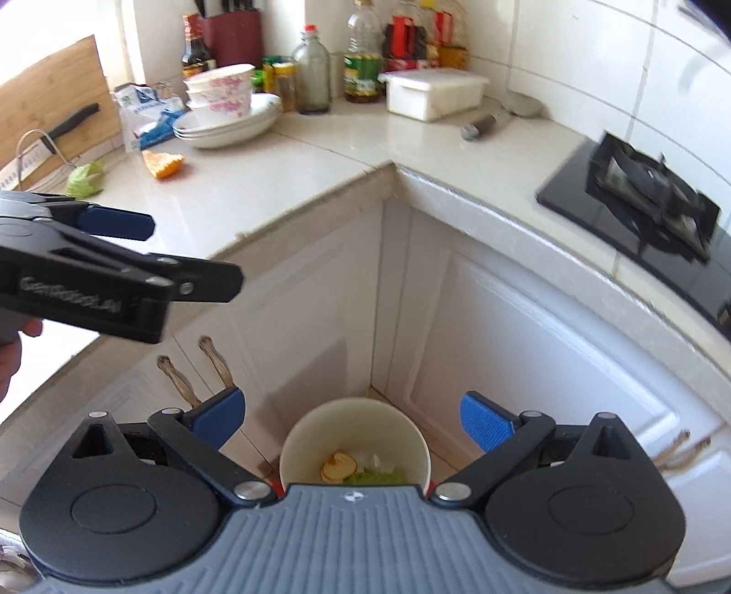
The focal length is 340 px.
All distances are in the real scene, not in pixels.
**Question:** Distance between the spot at pixel <235, 193> and the spot at pixel <303, 96> please
A rough figure will do.
**Answer:** about 31cm

**Question:** I'd like the distance from the camera to the spot at pixel <617, 289>. A rough figure will do.
**Answer:** about 27cm

**Question:** the spot at pixel <521, 330> further than 30cm from cam
**Answer:** yes

**Question:** How far does the camera sit from the spot at pixel <504, 358>? A rough figure will do.
**Answer:** about 53cm

